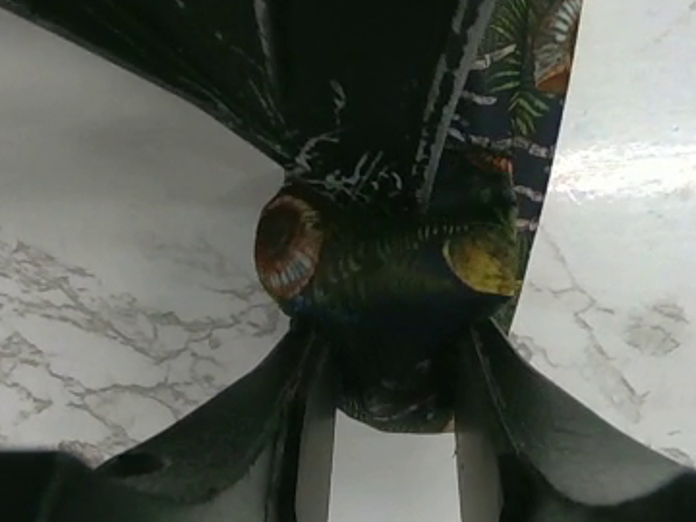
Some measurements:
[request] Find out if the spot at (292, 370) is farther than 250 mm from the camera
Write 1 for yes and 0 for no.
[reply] 0
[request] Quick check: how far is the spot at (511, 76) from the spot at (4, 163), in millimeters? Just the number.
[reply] 105
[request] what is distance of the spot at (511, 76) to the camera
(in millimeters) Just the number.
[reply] 135
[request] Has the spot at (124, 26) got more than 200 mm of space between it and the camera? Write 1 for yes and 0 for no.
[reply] 0
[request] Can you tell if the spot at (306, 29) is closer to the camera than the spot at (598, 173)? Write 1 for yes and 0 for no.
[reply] 1
